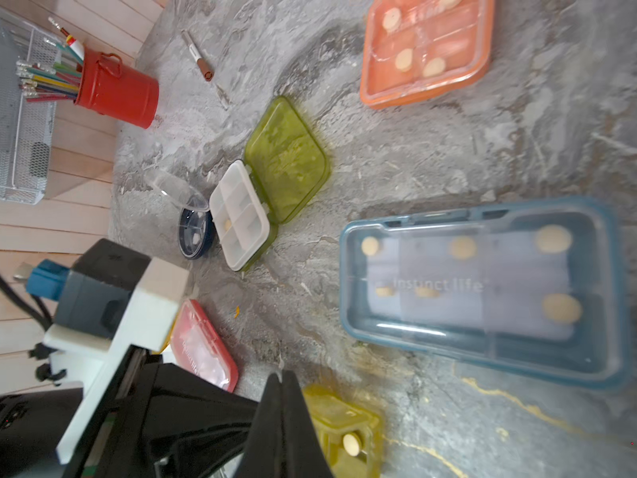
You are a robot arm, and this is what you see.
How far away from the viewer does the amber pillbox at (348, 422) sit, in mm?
Close to 164 millimetres.
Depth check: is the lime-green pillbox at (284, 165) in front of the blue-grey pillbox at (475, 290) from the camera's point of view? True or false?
False.
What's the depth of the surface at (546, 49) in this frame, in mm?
Maybe 145 millimetres.
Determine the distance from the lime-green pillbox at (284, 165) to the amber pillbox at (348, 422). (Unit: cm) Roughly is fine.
I'd say 19 centimetres.
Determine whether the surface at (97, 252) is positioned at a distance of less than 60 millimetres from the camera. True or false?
False.
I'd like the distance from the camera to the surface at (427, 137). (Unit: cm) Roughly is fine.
The camera is 18 centimetres from the surface at (427, 137).
